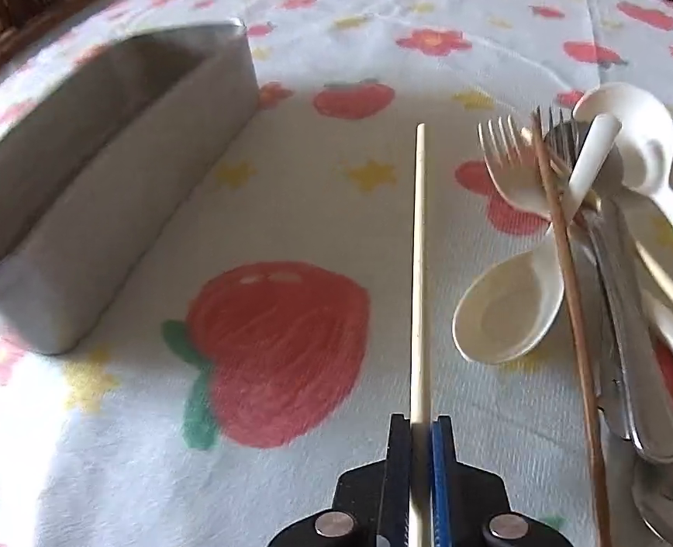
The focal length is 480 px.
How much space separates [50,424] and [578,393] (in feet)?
0.66

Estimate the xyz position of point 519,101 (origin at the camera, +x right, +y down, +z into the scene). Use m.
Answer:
(0.107, -0.108, 0.263)

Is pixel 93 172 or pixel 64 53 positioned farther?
pixel 64 53

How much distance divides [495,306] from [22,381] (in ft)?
0.68

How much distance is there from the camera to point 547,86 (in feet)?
0.90

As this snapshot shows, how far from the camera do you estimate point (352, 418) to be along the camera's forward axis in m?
0.15

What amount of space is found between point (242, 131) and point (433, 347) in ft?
0.59

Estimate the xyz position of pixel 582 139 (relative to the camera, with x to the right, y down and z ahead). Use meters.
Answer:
(0.115, -0.067, 0.202)

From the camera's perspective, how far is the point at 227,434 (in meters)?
0.15

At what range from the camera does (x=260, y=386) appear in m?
0.16

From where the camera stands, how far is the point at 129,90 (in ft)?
1.02

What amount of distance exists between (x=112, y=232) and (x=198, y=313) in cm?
5.5

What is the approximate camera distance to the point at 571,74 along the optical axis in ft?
0.94

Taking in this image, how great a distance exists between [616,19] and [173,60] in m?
0.41

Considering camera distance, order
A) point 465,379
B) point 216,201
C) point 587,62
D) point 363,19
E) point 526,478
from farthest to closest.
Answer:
point 363,19 → point 587,62 → point 216,201 → point 465,379 → point 526,478

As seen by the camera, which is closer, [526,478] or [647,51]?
[526,478]

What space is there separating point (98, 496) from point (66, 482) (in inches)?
0.67

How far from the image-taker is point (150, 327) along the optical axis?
0.611ft

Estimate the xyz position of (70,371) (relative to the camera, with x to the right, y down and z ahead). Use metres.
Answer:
(-0.115, 0.038, 0.178)

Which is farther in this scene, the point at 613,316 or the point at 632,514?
the point at 613,316

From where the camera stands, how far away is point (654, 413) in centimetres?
12.1

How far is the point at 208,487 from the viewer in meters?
0.14

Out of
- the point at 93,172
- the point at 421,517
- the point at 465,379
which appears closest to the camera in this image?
the point at 421,517
